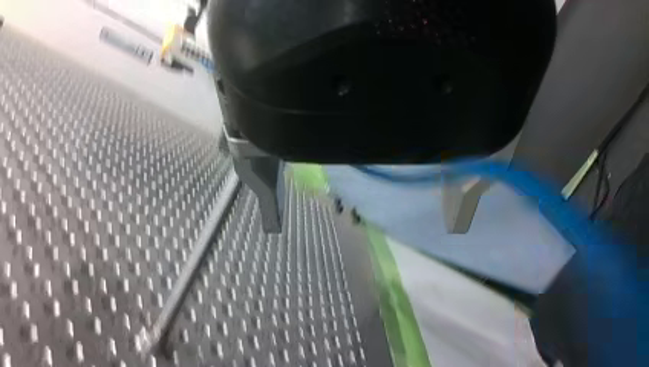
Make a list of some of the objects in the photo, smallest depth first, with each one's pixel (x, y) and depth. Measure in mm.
1. metal rod: [150, 341], 232 mm
2. small black part: [192, 19], 352 mm
3. green tape: [407, 347], 379 mm
4. green tape: [308, 176], 730 mm
5. black cable: [602, 193], 1007 mm
6. black cable: [603, 146], 1049 mm

